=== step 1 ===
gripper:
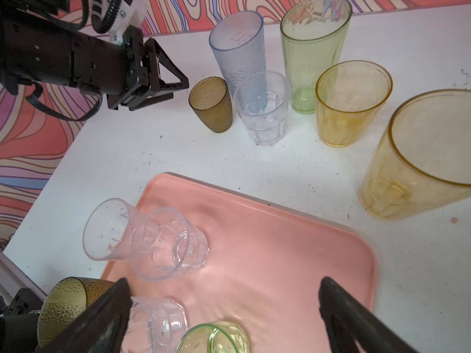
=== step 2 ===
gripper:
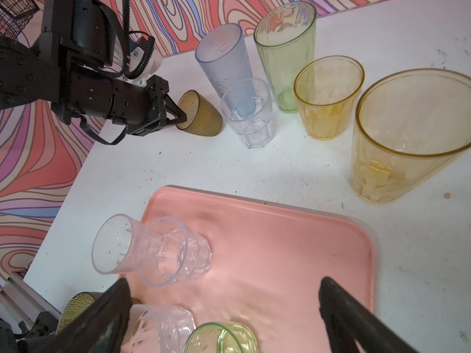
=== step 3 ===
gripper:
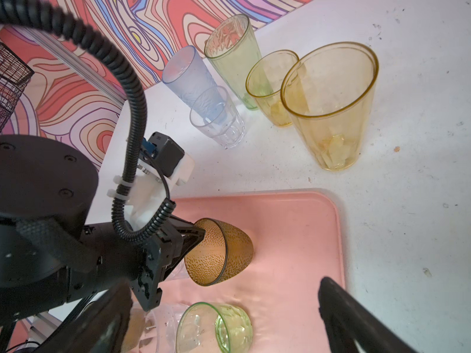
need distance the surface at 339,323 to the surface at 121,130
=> 797 millimeters
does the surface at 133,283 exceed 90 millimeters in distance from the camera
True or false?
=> true
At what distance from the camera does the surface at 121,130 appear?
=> 696 millimeters
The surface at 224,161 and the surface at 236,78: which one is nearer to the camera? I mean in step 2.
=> the surface at 236,78
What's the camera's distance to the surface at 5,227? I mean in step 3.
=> 81 millimeters
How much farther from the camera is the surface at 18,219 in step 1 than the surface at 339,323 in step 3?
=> 414 millimeters
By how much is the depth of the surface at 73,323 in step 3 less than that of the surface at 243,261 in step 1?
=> 230 millimeters
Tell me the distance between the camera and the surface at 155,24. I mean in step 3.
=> 563 millimeters
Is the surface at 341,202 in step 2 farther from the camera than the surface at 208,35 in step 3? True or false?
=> false
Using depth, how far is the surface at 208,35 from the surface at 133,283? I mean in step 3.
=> 627 millimeters
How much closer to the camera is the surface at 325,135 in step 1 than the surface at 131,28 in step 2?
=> 317 millimeters
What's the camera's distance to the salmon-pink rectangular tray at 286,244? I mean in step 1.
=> 288 millimeters
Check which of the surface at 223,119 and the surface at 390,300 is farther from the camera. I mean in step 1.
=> the surface at 223,119
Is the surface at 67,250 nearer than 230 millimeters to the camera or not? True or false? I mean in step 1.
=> false
